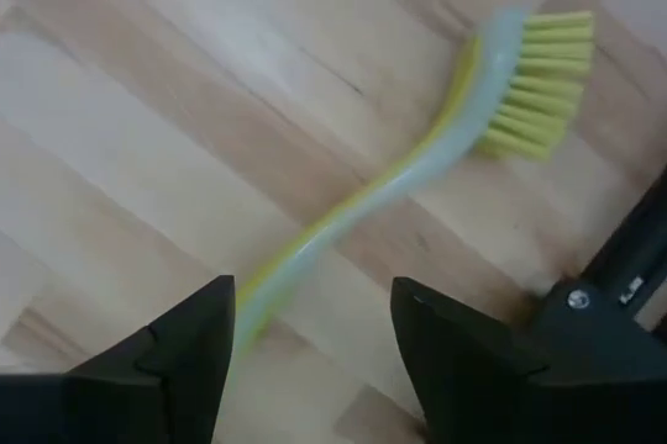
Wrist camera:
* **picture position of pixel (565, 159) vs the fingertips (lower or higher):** higher
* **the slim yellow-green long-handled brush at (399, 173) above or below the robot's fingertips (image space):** above
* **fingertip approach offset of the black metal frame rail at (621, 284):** 0.080m
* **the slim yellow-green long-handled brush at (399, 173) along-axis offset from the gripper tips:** 0.086m
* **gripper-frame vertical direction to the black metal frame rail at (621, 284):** down
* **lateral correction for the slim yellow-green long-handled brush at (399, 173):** right
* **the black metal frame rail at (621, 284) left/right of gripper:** right
